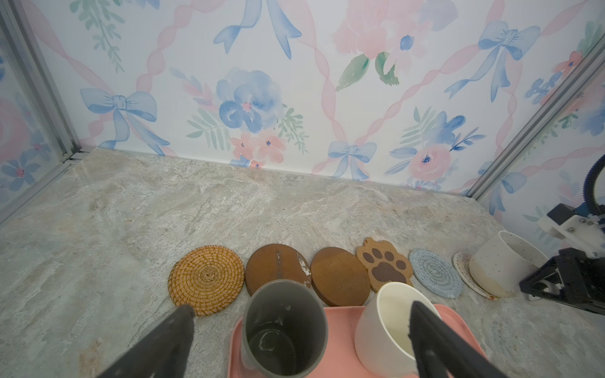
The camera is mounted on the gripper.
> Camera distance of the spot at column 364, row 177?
approximately 675 millimeters
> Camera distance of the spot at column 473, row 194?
approximately 762 millimeters
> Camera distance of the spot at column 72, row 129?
approximately 479 millimeters
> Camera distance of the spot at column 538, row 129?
approximately 610 millimeters
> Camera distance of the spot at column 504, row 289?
approximately 395 millimeters
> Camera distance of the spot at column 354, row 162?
approximately 636 millimeters
